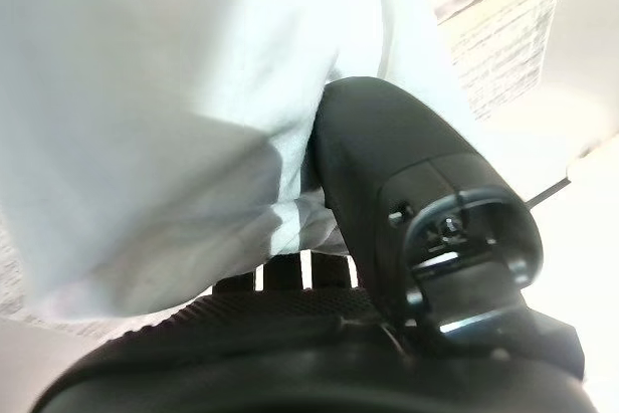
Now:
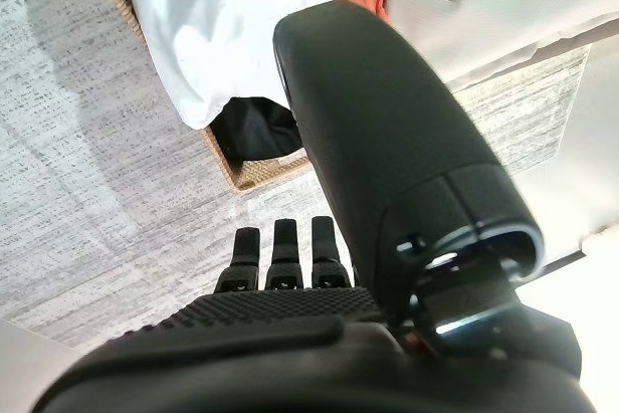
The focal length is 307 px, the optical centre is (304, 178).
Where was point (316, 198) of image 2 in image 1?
hidden
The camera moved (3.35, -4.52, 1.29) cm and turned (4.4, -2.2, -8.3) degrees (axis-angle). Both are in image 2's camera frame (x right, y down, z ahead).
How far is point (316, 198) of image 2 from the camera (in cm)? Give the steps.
Same point in image 1: hidden, so can't triangulate
Depth by eye ≈ 91.6 cm
